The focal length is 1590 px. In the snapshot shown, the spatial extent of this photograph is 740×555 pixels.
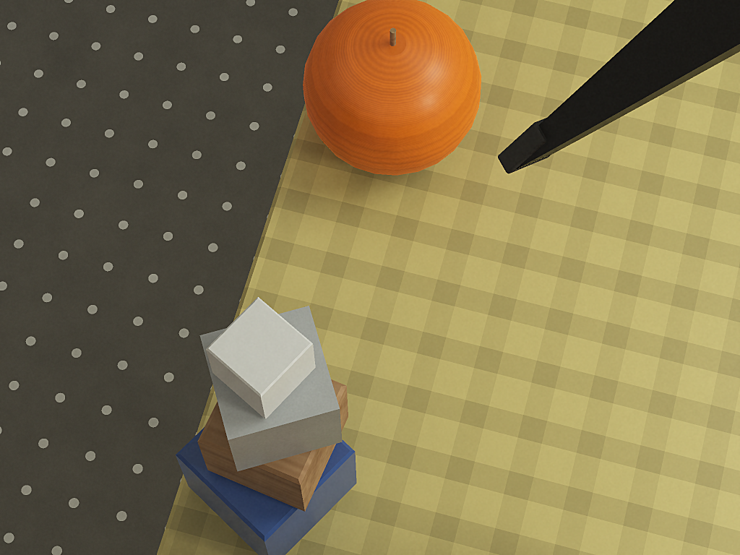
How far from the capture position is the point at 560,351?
67.4 cm

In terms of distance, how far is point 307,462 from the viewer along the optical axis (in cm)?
56.4

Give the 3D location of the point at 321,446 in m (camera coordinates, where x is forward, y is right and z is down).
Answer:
(0.565, -0.017, 0.060)

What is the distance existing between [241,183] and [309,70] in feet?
3.094

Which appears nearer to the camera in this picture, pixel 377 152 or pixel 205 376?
pixel 377 152

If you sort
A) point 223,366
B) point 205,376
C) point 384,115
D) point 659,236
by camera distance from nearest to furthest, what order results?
1. point 223,366
2. point 384,115
3. point 659,236
4. point 205,376

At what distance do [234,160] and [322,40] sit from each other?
957 mm

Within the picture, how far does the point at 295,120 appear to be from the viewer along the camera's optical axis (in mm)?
1633

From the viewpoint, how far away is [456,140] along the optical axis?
0.672 m

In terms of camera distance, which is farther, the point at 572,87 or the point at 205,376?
the point at 205,376

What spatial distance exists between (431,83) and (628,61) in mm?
260

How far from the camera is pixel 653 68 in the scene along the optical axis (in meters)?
0.387

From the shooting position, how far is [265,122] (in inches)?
64.25

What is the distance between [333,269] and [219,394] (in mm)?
165

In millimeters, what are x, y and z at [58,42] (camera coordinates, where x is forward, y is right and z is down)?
(1669, -326, -246)

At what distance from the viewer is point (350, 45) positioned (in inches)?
25.72

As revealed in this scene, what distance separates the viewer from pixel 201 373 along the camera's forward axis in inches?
60.17
